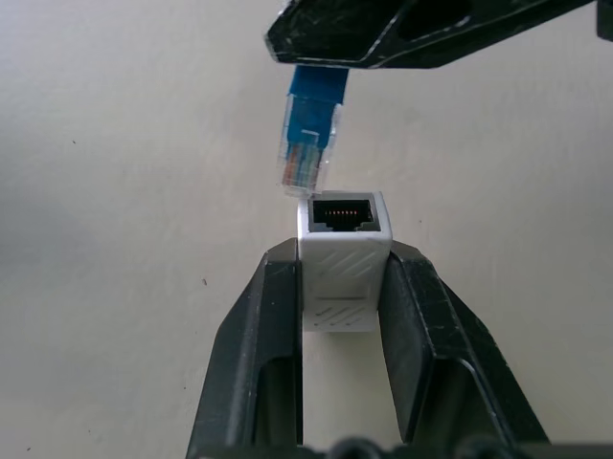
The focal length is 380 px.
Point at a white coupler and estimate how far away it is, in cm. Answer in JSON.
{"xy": [344, 277], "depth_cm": 8.8}
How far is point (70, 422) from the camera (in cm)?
9.3
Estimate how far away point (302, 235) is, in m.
0.08
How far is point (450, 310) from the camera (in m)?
0.07
